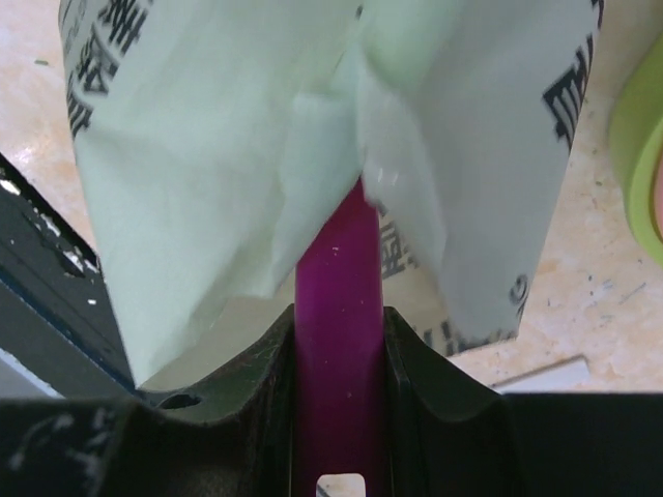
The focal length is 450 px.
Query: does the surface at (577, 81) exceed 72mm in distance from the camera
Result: yes
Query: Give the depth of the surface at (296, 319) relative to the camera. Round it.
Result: 11cm
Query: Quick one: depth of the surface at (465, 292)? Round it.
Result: 10cm
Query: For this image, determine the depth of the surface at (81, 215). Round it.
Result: 30cm
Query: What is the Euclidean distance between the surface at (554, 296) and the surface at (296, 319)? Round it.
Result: 28cm
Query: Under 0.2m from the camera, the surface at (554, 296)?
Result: no
